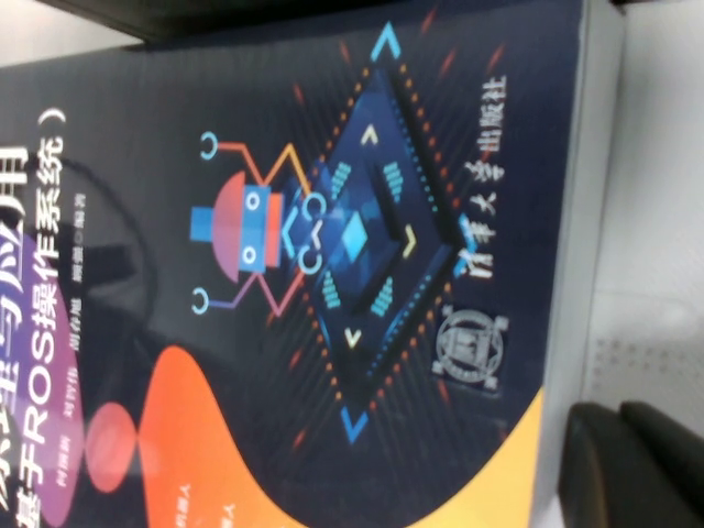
The camera is separated from pixel column 672, row 385 by 12 centimetres.
Pixel column 351, row 79 has a depth from the camera of 13 centimetres.
Measured point to point, pixel column 540, row 211 and pixel column 351, row 79 are 5 centimetres apart.
